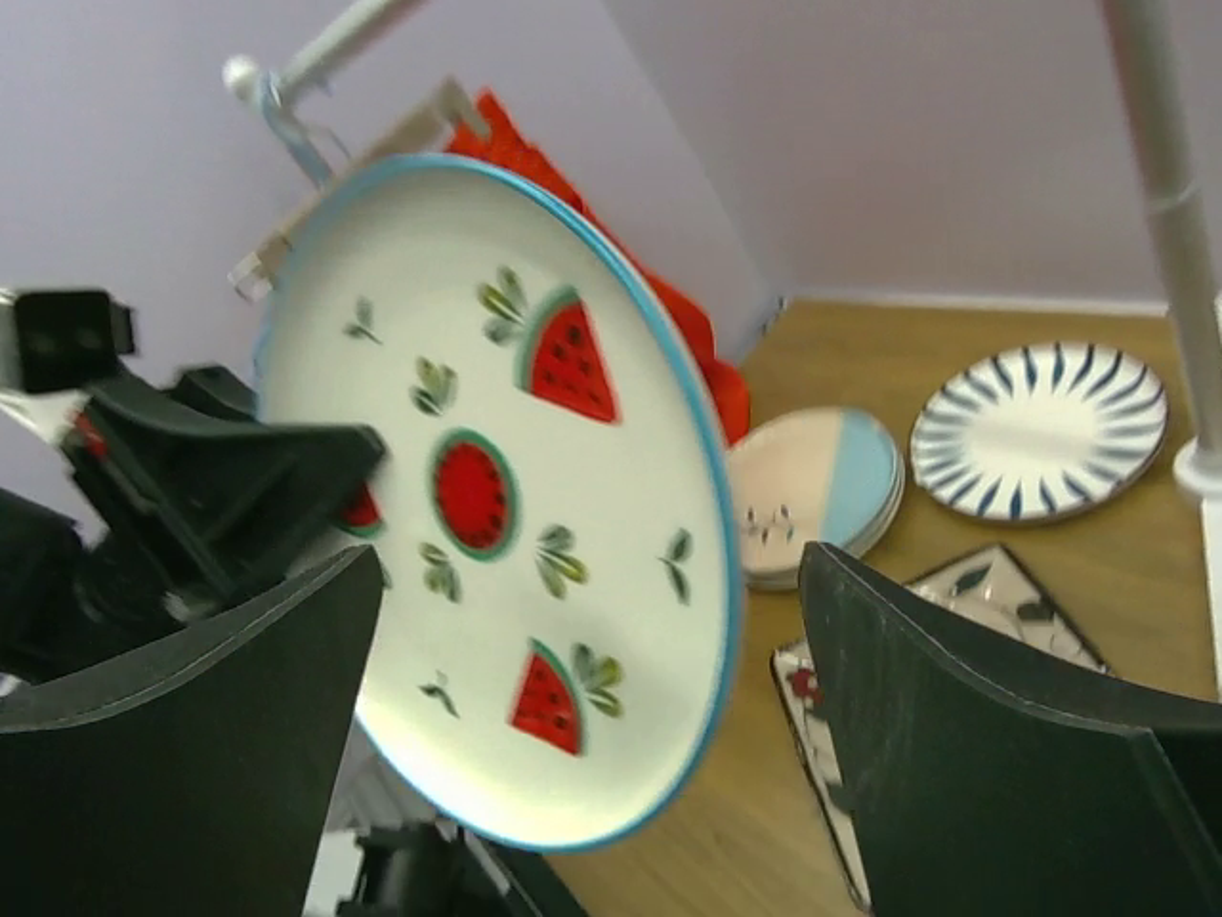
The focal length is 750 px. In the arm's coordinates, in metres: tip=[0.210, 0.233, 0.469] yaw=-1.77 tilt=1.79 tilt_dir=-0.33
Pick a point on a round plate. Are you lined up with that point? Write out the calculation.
Round plate: at (545, 514)
Where the gripper would land, going straight down: (698, 694)
Gap right in the picture ≈ -0.027 m
Gap up in the picture ≈ 0.052 m
Picture right, in the arm's axes = (cos(yaw), sin(yaw)) = (cos(-1.77), sin(-1.77)) = (-0.198, -0.980)
Picture up, in the arm's axes = (-sin(yaw), cos(yaw)) = (0.980, -0.198)
Move = gap right × picture right + gap up × picture up = -0.027 × (-0.198, -0.980) + 0.052 × (0.980, -0.198) = (0.056, 0.016) m
Goal = tip + move = (0.210, 0.233) + (0.056, 0.016) = (0.266, 0.249) m
Distance to move = √(0.056² + 0.016²) = 0.058 m
Lined up (within 0.02 m)? 0.058 ≥ 0.02, so no
